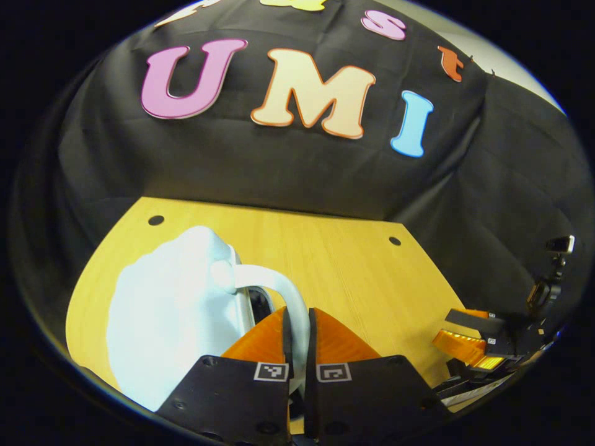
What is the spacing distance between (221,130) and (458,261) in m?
1.182

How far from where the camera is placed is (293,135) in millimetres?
513

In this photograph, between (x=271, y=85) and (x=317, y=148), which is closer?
(x=271, y=85)

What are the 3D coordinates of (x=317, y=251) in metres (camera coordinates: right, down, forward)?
(0.055, 0.093, 0.553)

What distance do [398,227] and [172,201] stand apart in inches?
35.89

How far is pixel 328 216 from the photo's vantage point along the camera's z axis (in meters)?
0.733

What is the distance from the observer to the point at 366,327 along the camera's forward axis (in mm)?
362

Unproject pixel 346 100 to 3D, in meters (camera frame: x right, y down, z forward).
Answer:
(0.137, -0.405, 0.459)

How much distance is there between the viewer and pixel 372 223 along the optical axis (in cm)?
76.2

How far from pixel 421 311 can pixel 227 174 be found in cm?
72.7

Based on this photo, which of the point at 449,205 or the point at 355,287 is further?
the point at 449,205

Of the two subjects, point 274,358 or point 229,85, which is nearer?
point 274,358

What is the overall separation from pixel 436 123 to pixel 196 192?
2.980ft

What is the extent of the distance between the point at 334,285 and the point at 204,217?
0.441 meters

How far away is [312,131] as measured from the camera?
51.1cm

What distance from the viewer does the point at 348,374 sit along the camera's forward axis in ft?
0.178

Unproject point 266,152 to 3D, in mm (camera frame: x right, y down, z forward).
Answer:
(-91, -232, 538)

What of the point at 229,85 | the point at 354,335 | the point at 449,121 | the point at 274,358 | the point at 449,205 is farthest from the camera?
the point at 449,205

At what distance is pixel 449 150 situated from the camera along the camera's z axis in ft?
1.922

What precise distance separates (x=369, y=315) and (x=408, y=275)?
9.37 inches

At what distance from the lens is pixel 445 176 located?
66.8 centimetres

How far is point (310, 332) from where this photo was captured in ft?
0.333

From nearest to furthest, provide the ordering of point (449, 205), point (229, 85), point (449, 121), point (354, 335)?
point (354, 335)
point (229, 85)
point (449, 121)
point (449, 205)
